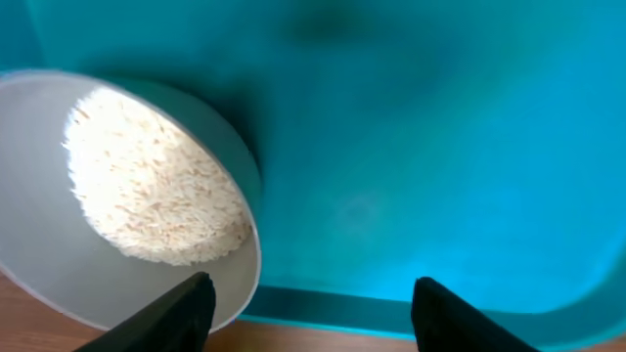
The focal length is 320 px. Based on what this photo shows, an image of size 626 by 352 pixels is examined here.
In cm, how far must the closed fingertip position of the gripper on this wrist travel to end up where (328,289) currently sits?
10.4

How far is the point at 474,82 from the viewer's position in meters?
0.130

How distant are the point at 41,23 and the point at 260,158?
111 millimetres

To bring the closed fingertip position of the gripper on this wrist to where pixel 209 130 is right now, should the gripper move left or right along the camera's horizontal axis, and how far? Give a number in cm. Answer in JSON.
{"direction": "left", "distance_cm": 3.8}

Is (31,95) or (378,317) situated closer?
(31,95)

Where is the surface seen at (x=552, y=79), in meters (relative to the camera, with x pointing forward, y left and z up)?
(0.126, -0.096, 0.039)

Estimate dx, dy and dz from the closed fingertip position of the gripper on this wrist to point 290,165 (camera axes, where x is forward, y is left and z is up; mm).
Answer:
(61, 11, 39)

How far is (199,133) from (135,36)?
0.066 metres

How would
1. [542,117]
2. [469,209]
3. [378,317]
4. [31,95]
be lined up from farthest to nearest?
[378,317] → [469,209] → [542,117] → [31,95]

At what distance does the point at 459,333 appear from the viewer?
0.068 metres

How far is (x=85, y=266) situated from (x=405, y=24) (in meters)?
0.188

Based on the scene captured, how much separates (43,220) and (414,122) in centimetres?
17.7

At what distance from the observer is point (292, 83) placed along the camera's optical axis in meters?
0.138

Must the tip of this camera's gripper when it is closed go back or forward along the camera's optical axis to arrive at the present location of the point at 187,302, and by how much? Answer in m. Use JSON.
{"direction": "back", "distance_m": 0.019}

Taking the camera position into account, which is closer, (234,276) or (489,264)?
(234,276)

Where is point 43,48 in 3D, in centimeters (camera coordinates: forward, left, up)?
(14.2, 12.2, 5.8)

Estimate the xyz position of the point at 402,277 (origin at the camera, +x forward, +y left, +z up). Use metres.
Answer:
(0.182, -0.051, -0.057)

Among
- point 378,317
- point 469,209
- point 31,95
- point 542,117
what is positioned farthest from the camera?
point 378,317

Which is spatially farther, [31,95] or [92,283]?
[92,283]

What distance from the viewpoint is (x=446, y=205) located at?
158mm

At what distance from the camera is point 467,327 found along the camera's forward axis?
65 millimetres

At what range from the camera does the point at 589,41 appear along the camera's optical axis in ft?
0.390

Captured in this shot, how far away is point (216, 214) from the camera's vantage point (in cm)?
15.5

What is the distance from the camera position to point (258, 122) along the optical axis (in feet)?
0.485

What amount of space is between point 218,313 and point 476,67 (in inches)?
5.95

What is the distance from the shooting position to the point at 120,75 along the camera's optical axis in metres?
0.144

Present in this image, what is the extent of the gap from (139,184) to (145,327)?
0.107 meters
